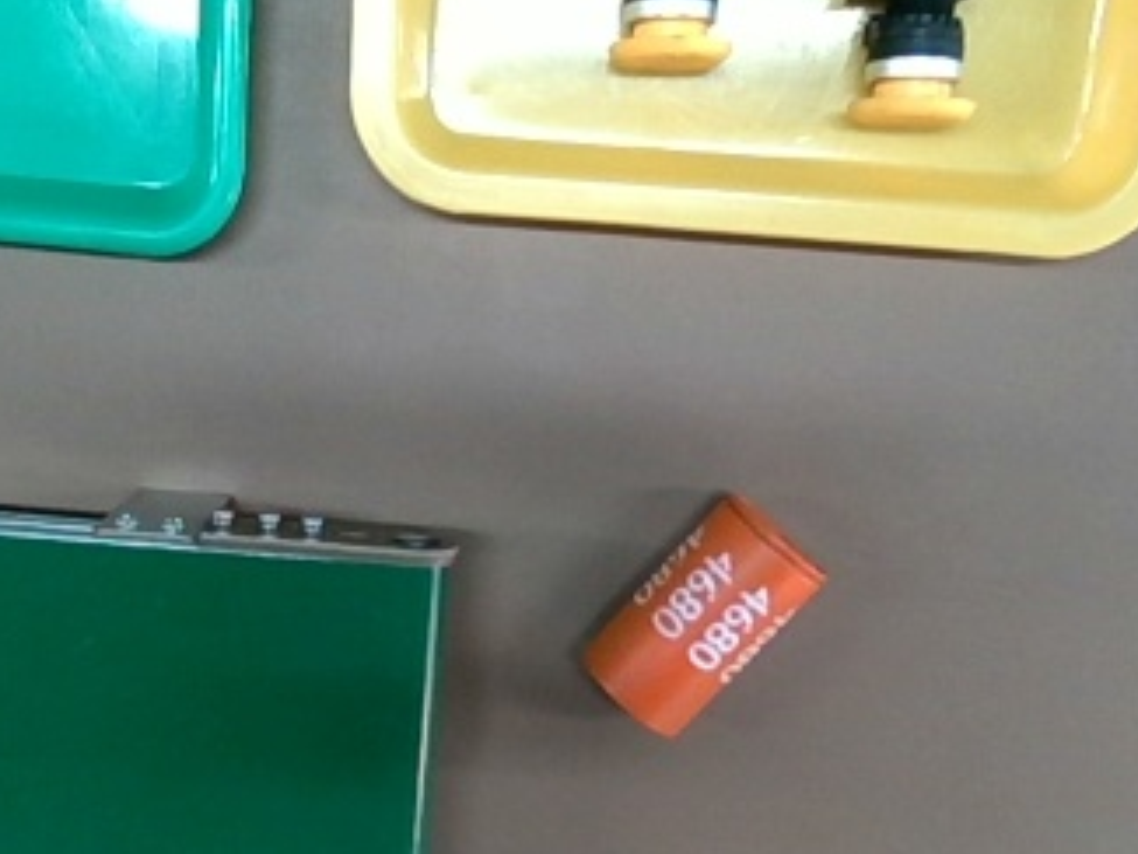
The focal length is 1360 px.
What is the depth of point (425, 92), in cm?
44.8
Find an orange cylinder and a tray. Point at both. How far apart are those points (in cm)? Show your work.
Orange cylinder: at (733, 575), depth: about 46.1 cm
Tray: at (491, 110), depth: about 45.3 cm
Gap across the image: about 17.6 cm
Depth gap = 46.1 - 45.3 = 0.8 cm
Straight-line distance = sqrt(gap across the image^2 + depth gap^2) = sqrt(17.6^2 + 0.8^2) = 17.6 cm
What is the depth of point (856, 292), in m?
0.466
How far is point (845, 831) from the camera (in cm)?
52.5
